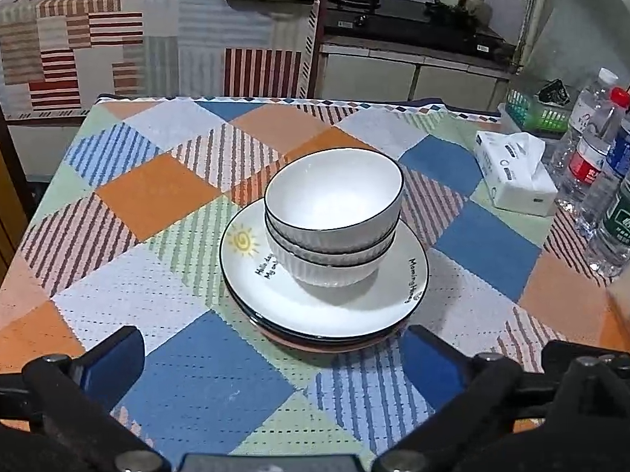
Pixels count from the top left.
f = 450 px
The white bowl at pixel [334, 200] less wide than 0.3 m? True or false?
True

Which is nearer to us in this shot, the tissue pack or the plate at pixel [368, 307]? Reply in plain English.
That's the plate.

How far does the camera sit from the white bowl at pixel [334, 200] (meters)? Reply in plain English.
The white bowl at pixel [334, 200] sits about 0.395 m away.

